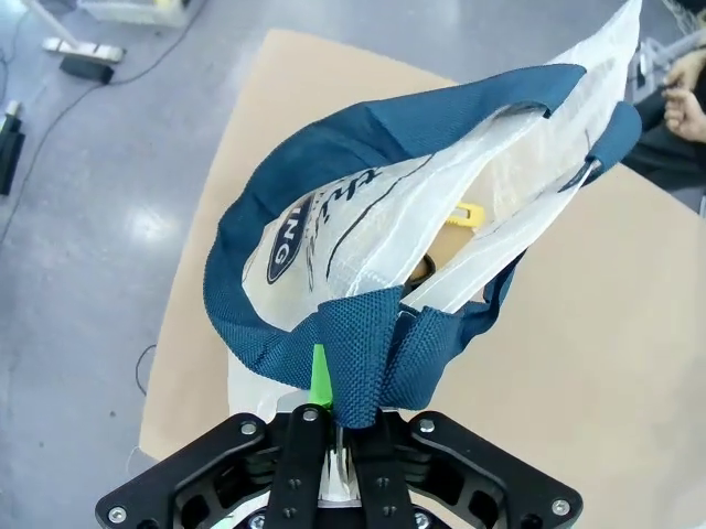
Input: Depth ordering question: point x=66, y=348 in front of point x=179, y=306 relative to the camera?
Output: no
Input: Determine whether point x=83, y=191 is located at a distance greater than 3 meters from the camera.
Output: no
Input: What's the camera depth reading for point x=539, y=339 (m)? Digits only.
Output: 0.47
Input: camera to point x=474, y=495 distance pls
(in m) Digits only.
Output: 0.09
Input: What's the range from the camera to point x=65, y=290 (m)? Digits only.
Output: 1.31
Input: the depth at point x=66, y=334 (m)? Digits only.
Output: 1.32
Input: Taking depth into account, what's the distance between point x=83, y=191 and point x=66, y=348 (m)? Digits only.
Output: 0.64
